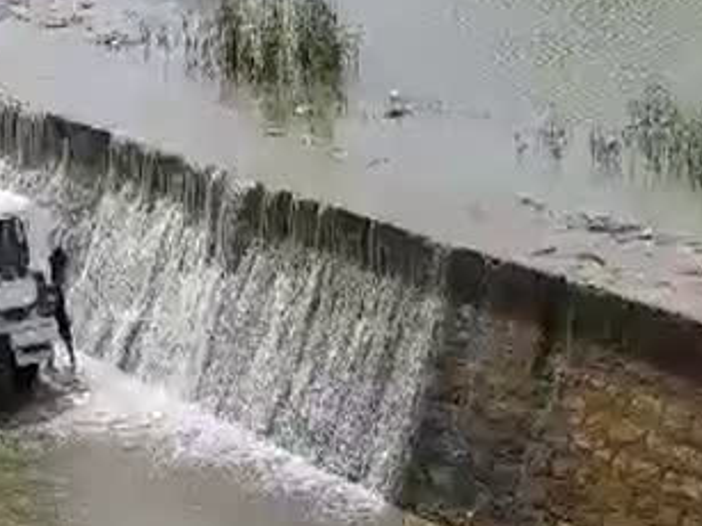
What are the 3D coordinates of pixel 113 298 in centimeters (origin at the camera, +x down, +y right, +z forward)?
(20, -136, 1376)

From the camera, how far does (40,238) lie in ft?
43.1

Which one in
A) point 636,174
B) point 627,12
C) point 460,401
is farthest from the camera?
point 627,12

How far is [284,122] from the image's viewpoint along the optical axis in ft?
51.8

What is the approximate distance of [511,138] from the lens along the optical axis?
1603 cm

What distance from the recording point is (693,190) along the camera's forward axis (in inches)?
578

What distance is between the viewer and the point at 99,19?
19719mm

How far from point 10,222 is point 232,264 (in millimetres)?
1220

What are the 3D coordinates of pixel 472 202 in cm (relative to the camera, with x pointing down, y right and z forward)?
(-31, 62, 1252)

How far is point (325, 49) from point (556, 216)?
5.89 m

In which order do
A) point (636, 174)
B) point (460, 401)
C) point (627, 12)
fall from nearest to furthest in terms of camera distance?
point (460, 401)
point (636, 174)
point (627, 12)

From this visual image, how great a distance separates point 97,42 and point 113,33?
72 cm

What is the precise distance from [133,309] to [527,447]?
11.1ft

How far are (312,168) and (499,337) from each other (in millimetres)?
2850

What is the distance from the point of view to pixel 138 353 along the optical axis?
13434mm

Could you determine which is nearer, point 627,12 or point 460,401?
point 460,401

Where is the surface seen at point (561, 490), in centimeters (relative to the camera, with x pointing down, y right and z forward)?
(100, 92, 1071)

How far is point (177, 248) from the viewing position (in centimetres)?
1345

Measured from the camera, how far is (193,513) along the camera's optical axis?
38.1 feet

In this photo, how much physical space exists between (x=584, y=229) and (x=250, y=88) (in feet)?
17.5

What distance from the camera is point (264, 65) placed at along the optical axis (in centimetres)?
1784

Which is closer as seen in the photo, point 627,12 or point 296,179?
point 296,179
